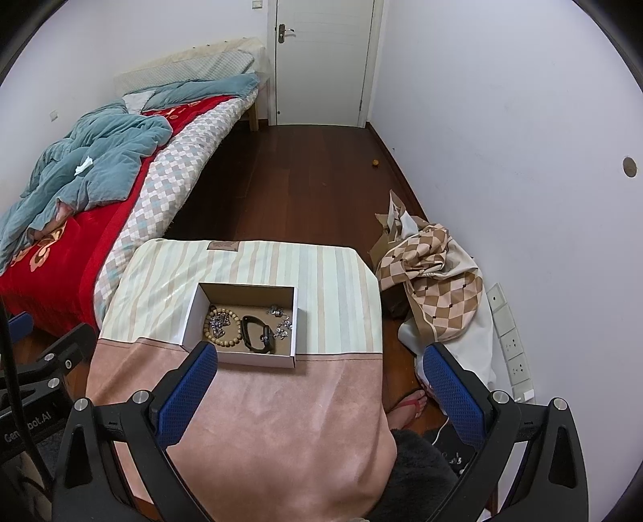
Query: Depth of the red sandal at (x=416, y=404) from the viewer?
1) 0.297 m
2) 0.693 m
3) 0.454 m
4) 1.060 m
Result: 2
Query: Is the shallow white cardboard box at (x=188, y=325) located more distant from the camera compared to the spot at (x=442, y=90)?
1) No
2) Yes
Result: 1
Query: If I'm looking through this camera, how far away is the cloth-covered table at (x=281, y=421)?
1) 0.142 m
2) 0.336 m
3) 0.219 m
Result: 2
